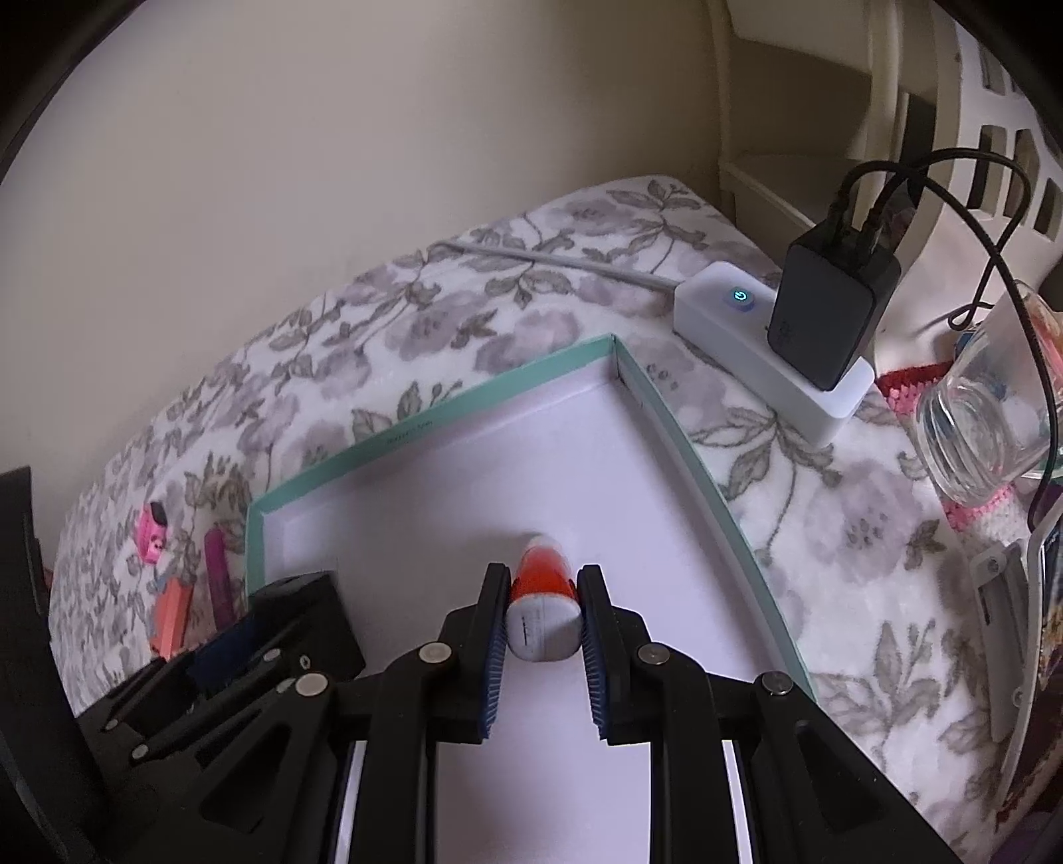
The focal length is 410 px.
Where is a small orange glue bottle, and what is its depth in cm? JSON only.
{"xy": [541, 599], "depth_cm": 9.9}
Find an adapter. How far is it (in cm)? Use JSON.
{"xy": [835, 305], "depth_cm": 11.6}
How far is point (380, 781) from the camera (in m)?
0.04
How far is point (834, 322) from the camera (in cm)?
12.2
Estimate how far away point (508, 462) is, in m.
0.20
